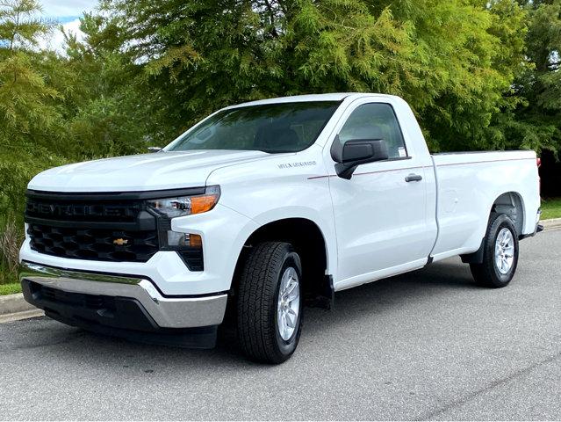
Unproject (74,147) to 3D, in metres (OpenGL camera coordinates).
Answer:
(-3.07, 0.95, -9.84)

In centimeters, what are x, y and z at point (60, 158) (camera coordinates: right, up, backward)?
(-298, 71, -895)

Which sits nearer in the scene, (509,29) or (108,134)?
(108,134)

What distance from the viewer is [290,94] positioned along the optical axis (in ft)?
36.0

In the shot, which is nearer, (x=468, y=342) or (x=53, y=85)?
(x=468, y=342)

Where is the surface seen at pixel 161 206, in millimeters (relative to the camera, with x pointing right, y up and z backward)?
(-739, 30, -4117)

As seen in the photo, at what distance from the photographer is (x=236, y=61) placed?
10.7m

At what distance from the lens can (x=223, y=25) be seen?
10.5 metres

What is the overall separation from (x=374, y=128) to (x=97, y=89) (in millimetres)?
8144

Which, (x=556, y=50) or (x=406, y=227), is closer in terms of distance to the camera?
(x=406, y=227)

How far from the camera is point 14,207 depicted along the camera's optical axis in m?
8.95

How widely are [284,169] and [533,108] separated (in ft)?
73.3

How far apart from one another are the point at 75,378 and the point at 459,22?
1142cm

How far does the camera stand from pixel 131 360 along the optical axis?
474cm

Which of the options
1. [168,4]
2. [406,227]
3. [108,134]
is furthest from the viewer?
[108,134]

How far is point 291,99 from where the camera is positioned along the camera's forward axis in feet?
19.8

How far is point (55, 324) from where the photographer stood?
5750mm

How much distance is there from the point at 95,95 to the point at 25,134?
3.24 m

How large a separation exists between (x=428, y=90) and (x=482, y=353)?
28.1 ft

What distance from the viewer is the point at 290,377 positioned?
4.39 meters

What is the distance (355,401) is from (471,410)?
0.67 m

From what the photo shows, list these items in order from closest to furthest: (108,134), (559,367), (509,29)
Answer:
(559,367), (108,134), (509,29)

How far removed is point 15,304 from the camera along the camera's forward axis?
6.14 meters
